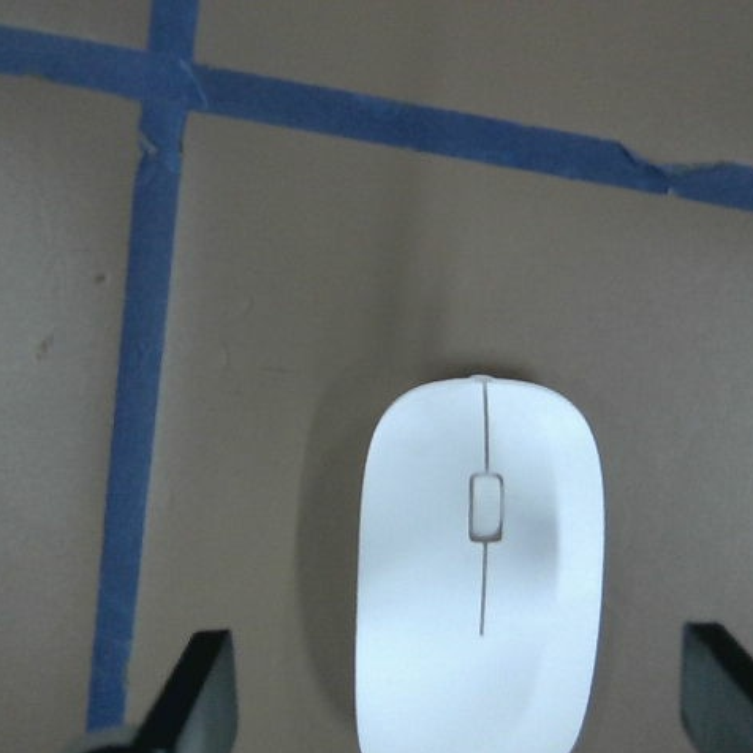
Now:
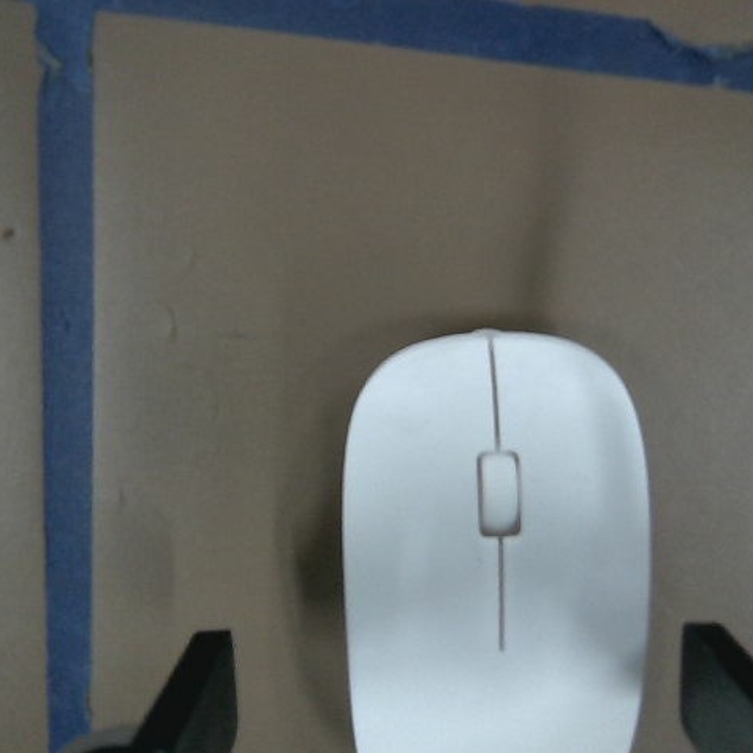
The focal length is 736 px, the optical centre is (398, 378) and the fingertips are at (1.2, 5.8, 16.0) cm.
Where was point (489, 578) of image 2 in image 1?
[474, 576]
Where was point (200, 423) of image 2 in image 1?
[242, 439]
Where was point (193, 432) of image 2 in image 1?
[236, 446]
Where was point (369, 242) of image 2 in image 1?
[391, 301]
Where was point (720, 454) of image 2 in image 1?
[665, 485]
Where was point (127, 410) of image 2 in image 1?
[183, 426]
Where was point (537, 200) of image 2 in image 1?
[525, 275]
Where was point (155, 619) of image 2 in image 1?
[190, 602]
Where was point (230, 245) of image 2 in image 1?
[279, 297]
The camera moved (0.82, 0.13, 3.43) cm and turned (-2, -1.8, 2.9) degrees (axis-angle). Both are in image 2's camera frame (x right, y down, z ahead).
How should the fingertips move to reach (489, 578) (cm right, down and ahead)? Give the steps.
Match in image 1: (474, 576)
Lens distortion: small
Without the rotation = (474, 576) rotated by (2, 1.8, -2.9) degrees = (506, 545)
Disparity in y = 545 − 578 = -33 px
Pixels from centre = 545 − 378 = 167 px
Depth = (focal length × move down − pixels from centre × move ahead) / disparity = (736 × 0.13 − 167 × 3.43) / (-33) = (95.68 − 572.81) / (-33) = -477.13 / (-33) = 14.5 cm
Right of the camera = (x − centre x) × depth / focal length = (489 − 398) × 14.5 / 736 = 1.8 cm
Down from the camera = (y − centre y) × depth / focal length = (578 − 378) × 14.5 / 736 = 3.9 cm
From the fingertips = (right, down, depth) − fingertips = (1.8, 3.9, 14.5) − (1.2, 5.8, 16.0) = (0.6, -1.9, -1.5) cm
Between the fingers? no
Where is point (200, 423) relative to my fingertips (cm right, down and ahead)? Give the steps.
Match in image 1: (242, 439)
Lens distortion: small
Without the rotation = (242, 439) rotated by (2, 1.8, -2.9) degrees = (269, 420)
Disparity in x = 269 − 200 = 69 px
Pixels from centre = 269 − 398 = -129 px
Depth = (focal length × move right − pixels from centre × move ahead) / disparity = (736 × 0.82 − (-129) × 3.43) / 69 = (603.52 − (-442.47)) / 69 = 1045.99 / 69 = 15.2 cm
Right of the camera = (x − centre x) × depth / focal length = (200 − 398) × 15.2 / 736 = -4.1 cm
Down from the camera = (y − centre y) × depth / focal length = (423 − 378) × 15.2 / 736 = 0.9 cm
From the fingertips = (right, down, depth) − fingertips = (-4.1, 0.9, 15.2) − (1.2, 5.8, 16.0) = (-5.3, -4.9, -0.8) cm
Between the fingers? no
